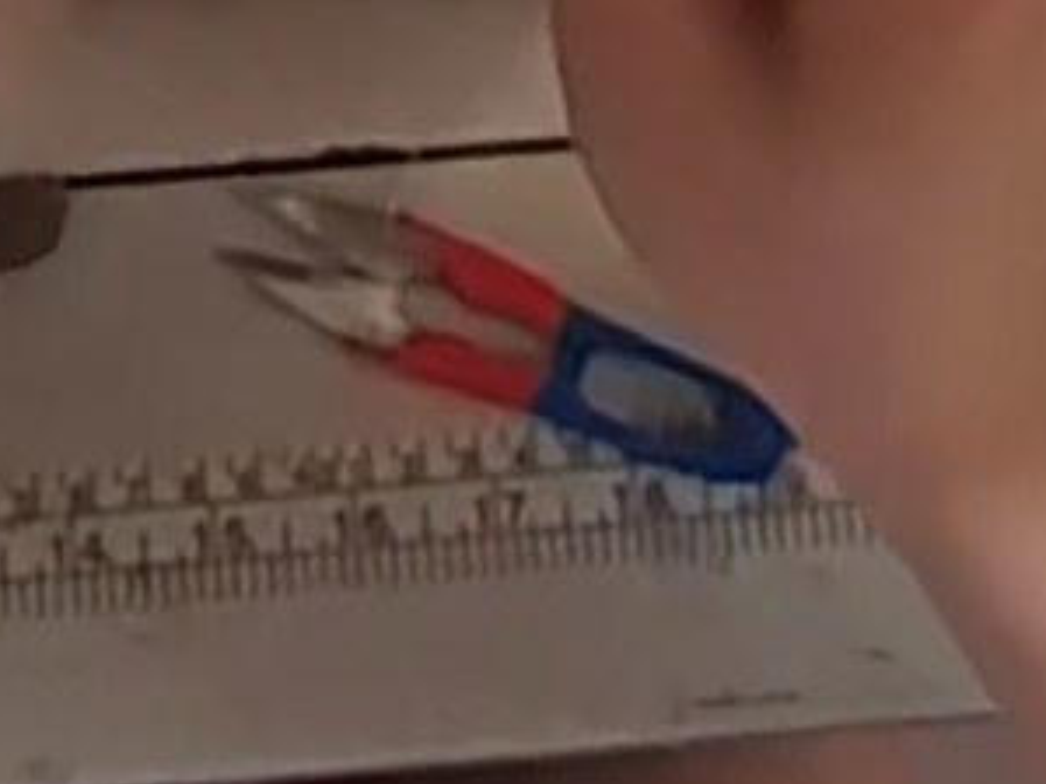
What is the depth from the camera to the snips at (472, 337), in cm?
48.8
